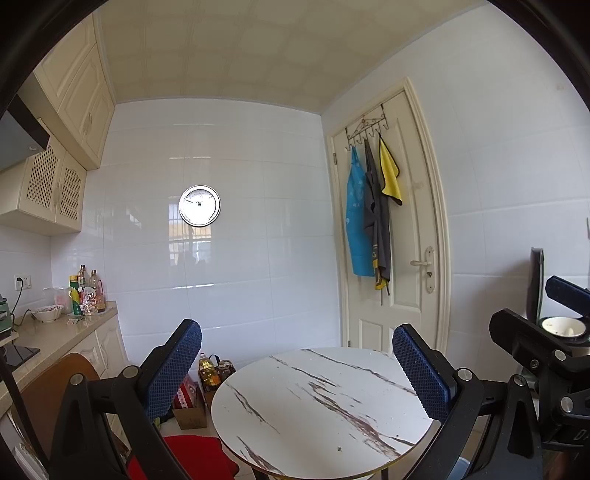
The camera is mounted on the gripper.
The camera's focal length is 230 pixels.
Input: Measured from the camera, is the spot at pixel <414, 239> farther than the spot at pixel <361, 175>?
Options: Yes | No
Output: No
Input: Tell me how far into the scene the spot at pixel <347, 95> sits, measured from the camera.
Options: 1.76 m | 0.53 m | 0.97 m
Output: 1.76 m
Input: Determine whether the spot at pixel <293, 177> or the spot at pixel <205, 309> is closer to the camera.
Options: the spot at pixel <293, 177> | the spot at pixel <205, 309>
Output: the spot at pixel <205, 309>
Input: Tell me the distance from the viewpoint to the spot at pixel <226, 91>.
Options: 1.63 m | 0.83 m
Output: 1.63 m
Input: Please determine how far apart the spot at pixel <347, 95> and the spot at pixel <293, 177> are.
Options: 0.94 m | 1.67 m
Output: 0.94 m
